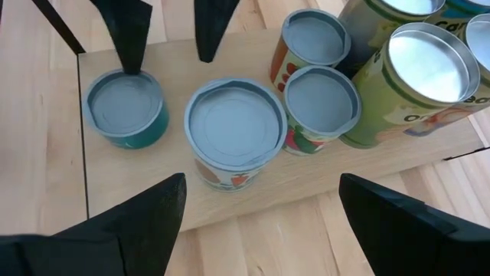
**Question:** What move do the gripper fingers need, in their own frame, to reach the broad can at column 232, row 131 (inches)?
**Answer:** 0.7 inches left; 0.2 inches up; 2.1 inches forward

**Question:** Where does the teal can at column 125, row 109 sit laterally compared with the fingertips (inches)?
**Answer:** 4.2 inches left

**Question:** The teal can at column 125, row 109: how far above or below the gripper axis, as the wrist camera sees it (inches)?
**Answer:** 0.3 inches up

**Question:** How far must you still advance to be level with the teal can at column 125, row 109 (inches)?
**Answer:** 4.1 inches

